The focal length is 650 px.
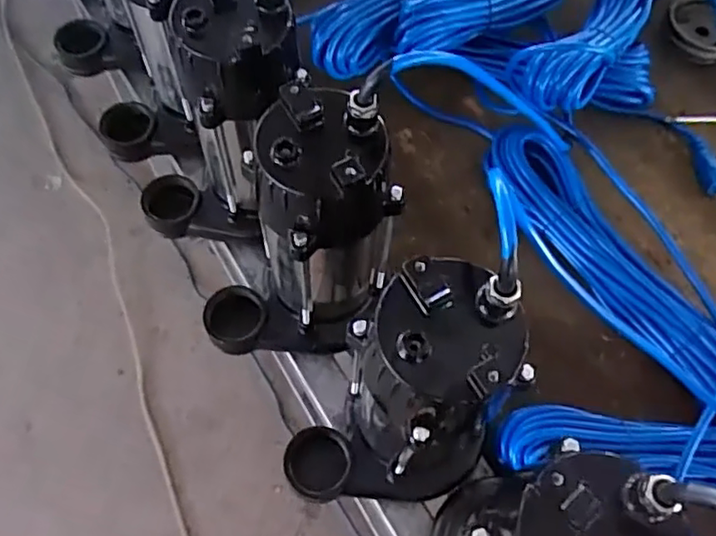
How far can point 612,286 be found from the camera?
595 mm

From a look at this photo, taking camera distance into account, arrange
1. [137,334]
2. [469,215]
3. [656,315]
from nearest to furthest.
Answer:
[656,315] < [469,215] < [137,334]

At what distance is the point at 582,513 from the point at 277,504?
108.6cm

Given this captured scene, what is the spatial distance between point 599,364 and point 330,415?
25.3cm

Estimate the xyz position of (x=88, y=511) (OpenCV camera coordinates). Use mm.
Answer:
(-542, 490, 1301)

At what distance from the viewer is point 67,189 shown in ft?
5.499

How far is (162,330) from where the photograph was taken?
1493 millimetres

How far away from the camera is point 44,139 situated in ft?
6.222

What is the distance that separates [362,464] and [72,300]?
3.979 ft

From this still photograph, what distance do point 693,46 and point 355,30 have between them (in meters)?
0.391

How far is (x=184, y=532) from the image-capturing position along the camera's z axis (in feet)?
4.190

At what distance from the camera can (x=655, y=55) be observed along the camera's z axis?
28.93 inches

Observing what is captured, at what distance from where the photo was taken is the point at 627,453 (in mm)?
513

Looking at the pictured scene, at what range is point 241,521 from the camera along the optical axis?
1289 millimetres

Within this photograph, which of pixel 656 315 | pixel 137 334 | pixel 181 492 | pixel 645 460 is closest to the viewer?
pixel 645 460

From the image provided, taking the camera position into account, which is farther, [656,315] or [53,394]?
[53,394]

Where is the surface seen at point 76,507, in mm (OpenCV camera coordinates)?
(-569, 483, 1305)

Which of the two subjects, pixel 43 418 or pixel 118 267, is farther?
pixel 118 267

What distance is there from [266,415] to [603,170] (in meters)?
0.937

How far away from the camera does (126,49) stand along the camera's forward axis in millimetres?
747

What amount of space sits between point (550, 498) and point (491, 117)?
0.518 metres

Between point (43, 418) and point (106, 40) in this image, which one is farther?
point (43, 418)

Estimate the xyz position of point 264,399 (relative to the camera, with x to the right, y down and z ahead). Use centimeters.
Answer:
(-20.0, 28.1, 137.9)
